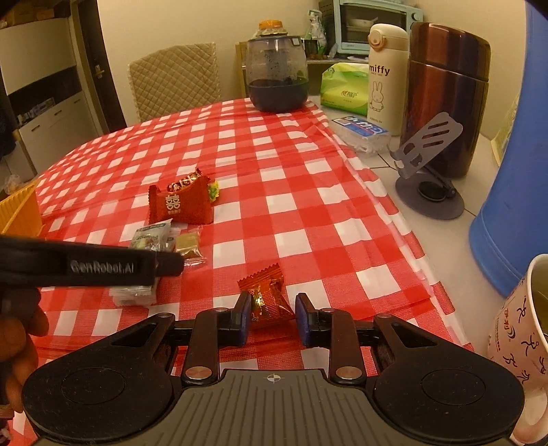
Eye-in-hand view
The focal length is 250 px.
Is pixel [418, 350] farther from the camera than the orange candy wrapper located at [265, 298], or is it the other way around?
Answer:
the orange candy wrapper located at [265, 298]
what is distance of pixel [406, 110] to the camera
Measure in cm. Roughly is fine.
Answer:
approx. 29 centimeters
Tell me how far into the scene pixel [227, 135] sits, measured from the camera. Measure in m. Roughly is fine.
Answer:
approx. 0.41 meters
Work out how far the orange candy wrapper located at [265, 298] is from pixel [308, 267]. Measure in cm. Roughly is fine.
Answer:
approx. 7 centimeters
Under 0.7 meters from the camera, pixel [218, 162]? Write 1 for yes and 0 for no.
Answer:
1
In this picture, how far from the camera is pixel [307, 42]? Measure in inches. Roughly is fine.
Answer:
approx. 35 inches
